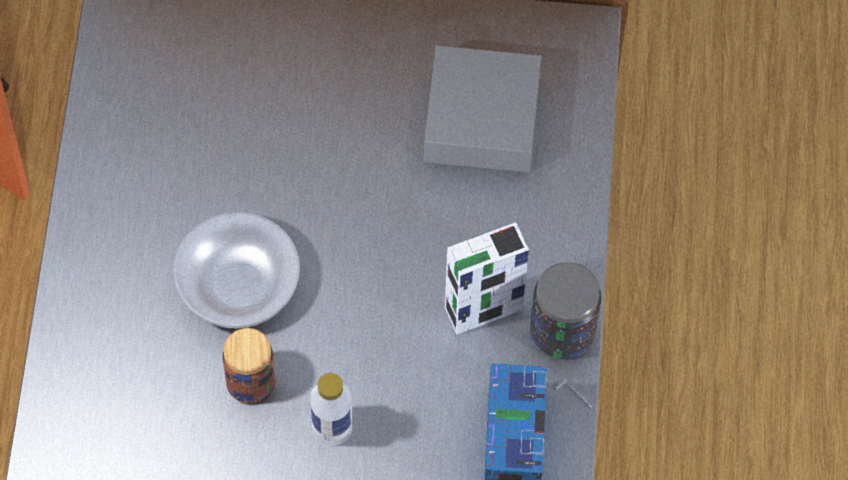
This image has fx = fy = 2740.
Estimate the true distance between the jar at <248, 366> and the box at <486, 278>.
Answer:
1.0 ft
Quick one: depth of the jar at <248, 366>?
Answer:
10.6 ft
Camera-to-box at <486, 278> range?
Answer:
10.7 ft
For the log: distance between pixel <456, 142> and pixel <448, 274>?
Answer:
0.7 ft
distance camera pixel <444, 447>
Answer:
10.8 ft
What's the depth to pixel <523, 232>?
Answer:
11.3 ft
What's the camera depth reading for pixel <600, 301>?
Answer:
10.8 ft
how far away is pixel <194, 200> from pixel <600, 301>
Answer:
1.8 ft
